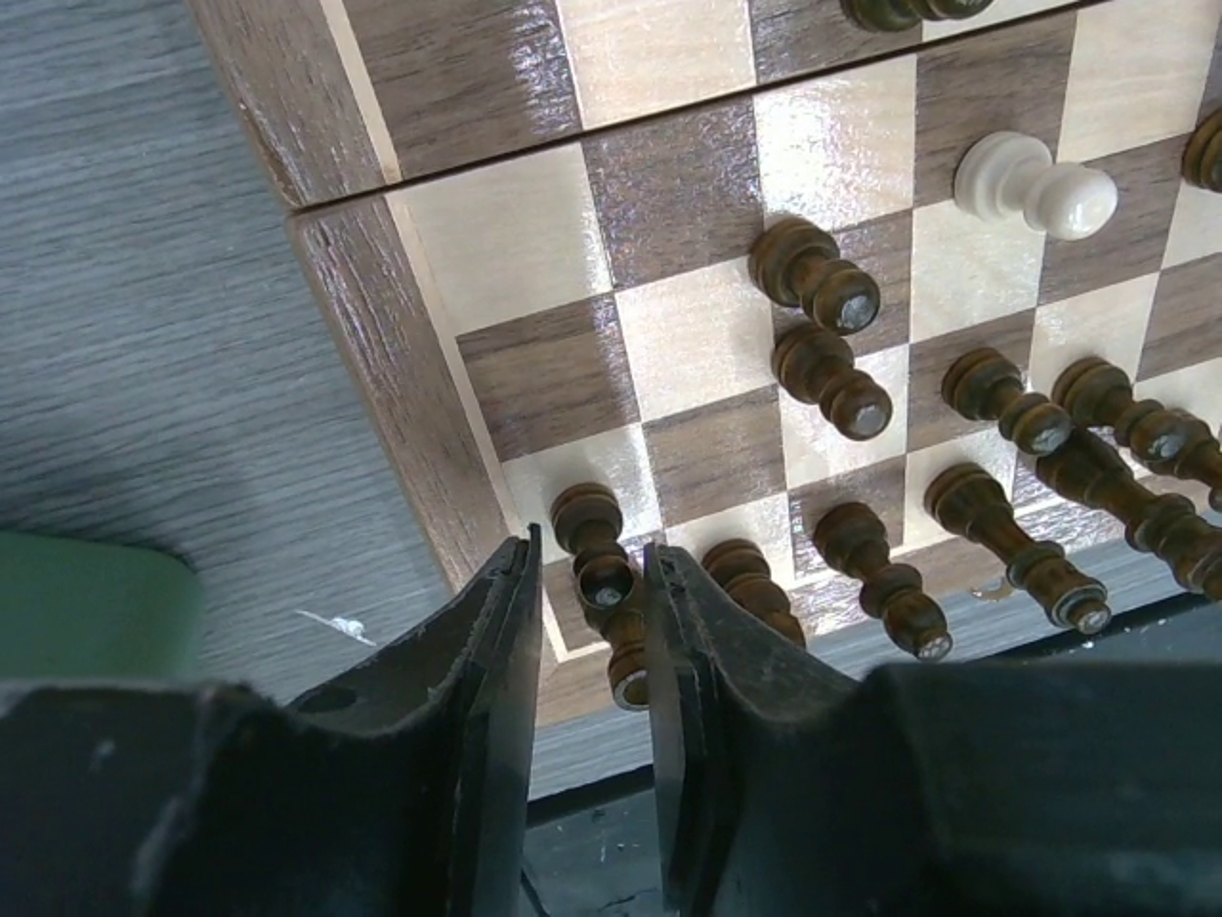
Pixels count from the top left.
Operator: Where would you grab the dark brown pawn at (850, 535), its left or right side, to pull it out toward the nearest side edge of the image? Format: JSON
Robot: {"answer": "right"}
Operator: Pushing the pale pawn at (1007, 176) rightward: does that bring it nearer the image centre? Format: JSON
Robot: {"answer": "no"}
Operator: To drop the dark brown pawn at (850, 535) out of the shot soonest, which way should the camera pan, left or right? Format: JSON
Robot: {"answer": "left"}
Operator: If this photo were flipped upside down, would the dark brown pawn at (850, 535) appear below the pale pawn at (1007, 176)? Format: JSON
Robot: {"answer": "no"}
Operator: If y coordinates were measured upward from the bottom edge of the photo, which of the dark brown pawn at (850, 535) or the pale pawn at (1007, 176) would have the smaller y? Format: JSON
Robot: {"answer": "the dark brown pawn"}
